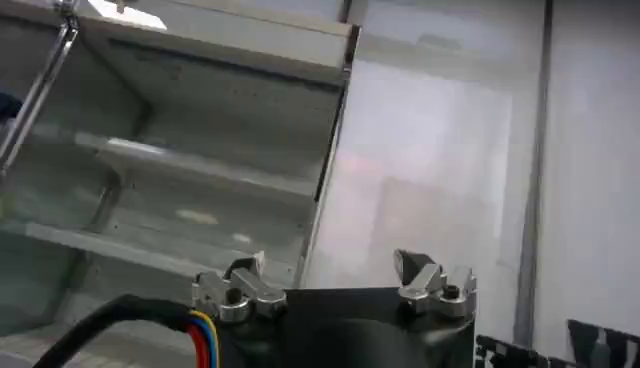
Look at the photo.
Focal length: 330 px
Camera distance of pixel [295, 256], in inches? 57.0 inches
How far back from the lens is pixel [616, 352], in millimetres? 1319 millimetres
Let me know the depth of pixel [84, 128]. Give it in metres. 1.254 metres
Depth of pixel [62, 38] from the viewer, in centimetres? 111.5 centimetres
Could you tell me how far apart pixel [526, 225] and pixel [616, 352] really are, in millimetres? 633 millimetres
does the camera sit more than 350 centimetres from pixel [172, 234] nope
